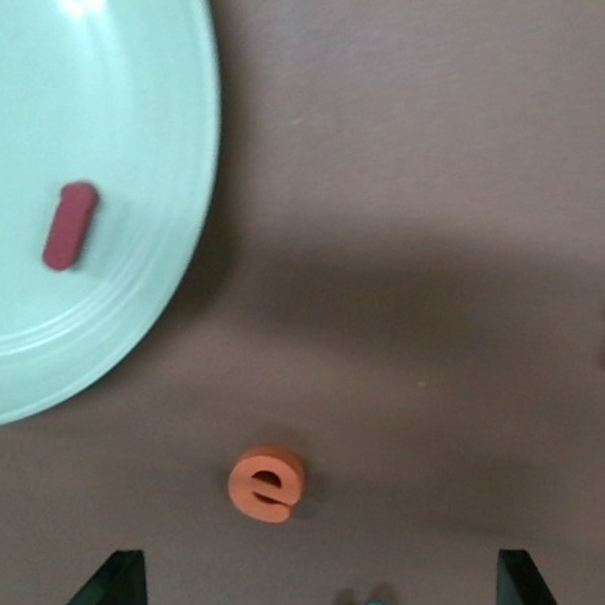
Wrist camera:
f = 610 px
- the green plate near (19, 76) depth estimate: 172 mm.
- lateral correction for the green plate: Left.
